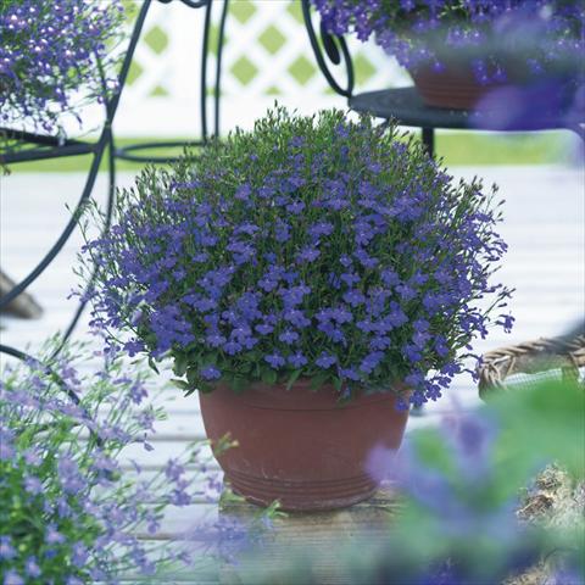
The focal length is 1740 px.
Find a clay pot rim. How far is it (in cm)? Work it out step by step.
Position in the image: (305, 397)
Opposite edges: (200, 395), (407, 397)
Apparent size = √((407 - 200)² + (397 - 395)²) = 207 px
Real size ≈ 21.0 cm
Depth = focal length × real size / apparent size = 1740 × 21.0 / 207 = 176.5 cm
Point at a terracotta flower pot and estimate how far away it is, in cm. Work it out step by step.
Position in the image: (300, 444)
Opposite edges: (207, 434), (397, 446)
Apparent size = √((397 - 207)² + (446 - 434)²) = 190 px
Real size ≈ 19.5 cm
Depth = focal length × real size / apparent size = 1740 × 19.5 / 190 = 178.6 cm
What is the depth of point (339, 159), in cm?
181.3
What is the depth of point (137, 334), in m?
1.823
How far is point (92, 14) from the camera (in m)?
2.302
